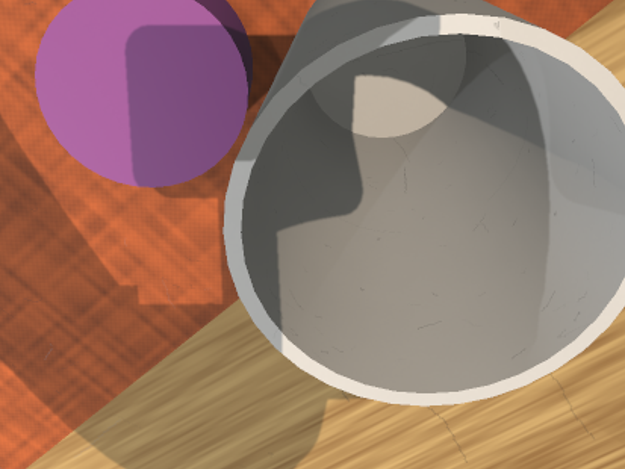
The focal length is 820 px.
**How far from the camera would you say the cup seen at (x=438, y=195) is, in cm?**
21.4 cm.

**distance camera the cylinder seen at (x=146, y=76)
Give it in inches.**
8.5 in.

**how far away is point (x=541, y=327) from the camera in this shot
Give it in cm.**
It's 16.0 cm away.

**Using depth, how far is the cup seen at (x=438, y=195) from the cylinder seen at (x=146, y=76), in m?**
roughly 0.083 m

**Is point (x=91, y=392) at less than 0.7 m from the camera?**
yes

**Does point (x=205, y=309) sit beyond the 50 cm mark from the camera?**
no

